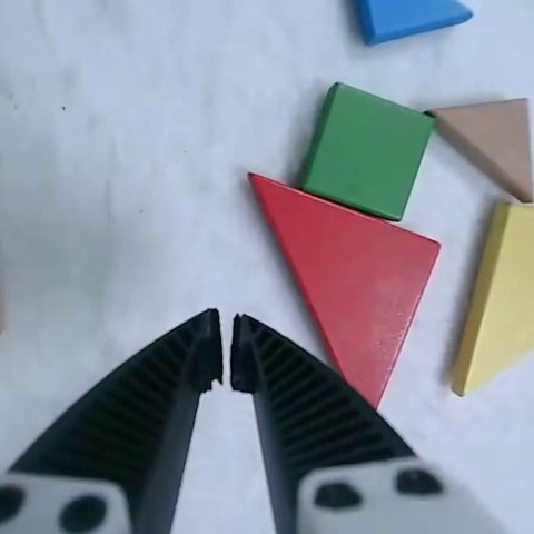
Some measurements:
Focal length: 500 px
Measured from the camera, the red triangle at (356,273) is 16.5 centimeters away.
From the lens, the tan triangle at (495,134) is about 16.7 centimeters away.
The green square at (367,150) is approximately 3.6 centimeters in width.
